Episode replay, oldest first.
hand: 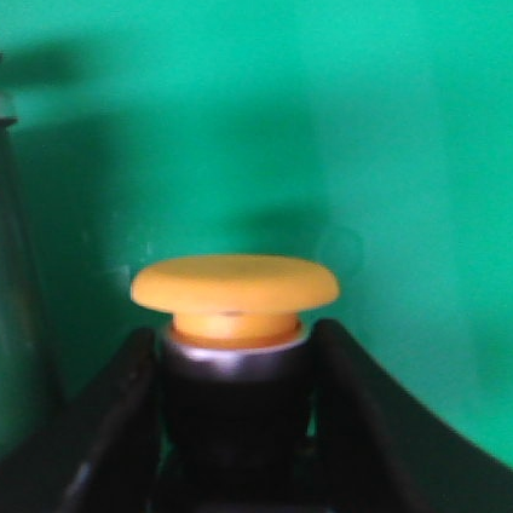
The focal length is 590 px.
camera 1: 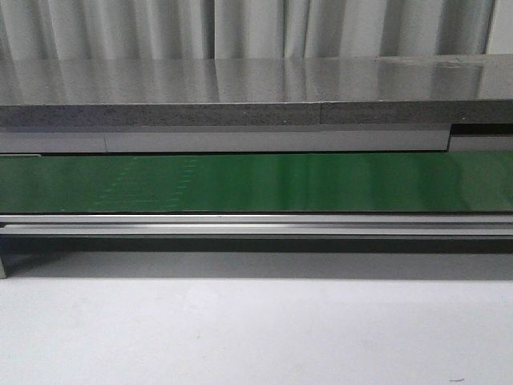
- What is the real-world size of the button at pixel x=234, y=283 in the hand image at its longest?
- about 3.7 centimeters
